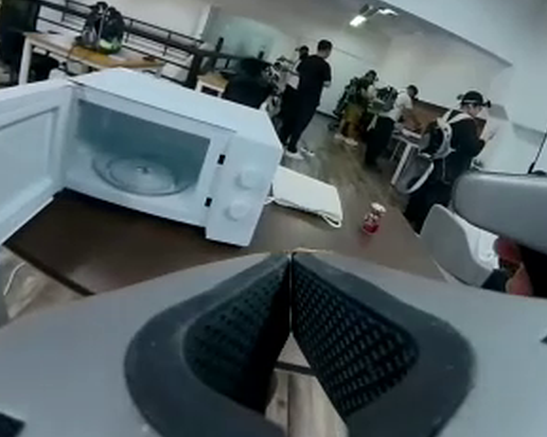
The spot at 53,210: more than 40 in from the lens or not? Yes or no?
no
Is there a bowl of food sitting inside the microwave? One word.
No
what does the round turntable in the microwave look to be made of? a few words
clear glass
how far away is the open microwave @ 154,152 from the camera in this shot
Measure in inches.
30.3 in
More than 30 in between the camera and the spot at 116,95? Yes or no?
no
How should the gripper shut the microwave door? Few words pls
push it gently toward the body
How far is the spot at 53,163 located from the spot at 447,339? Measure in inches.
25.0 in
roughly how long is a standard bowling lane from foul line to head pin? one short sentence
It's about 18 m (60 ft) long.
